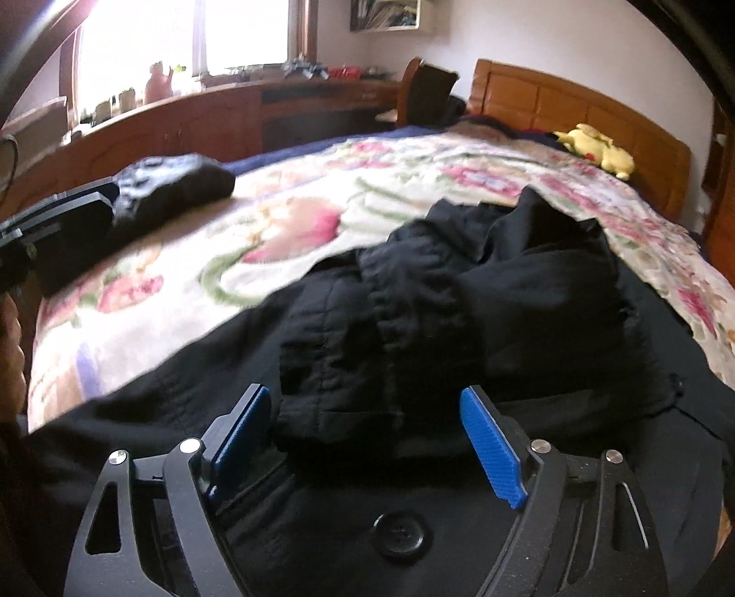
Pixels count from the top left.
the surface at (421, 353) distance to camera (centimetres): 12.5
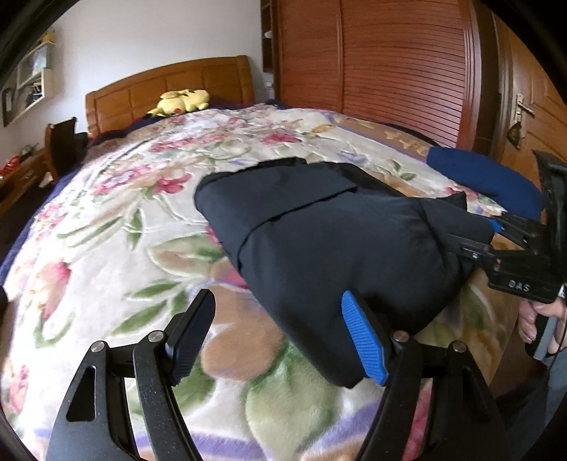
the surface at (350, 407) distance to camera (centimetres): 10.9
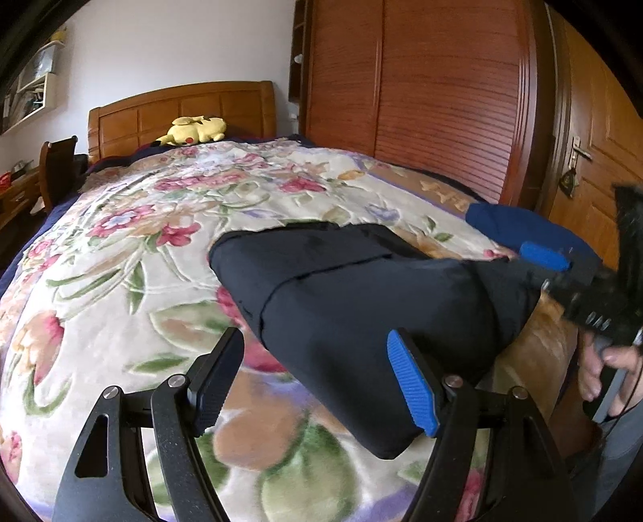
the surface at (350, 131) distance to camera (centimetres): 110.3
